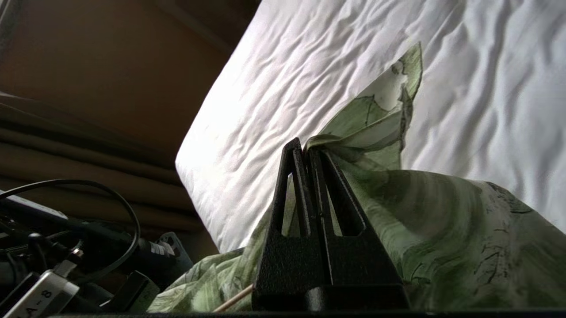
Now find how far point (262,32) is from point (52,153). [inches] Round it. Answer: 41
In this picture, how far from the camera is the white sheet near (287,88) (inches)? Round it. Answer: 24
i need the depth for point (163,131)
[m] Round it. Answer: 1.52
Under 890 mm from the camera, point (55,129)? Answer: no
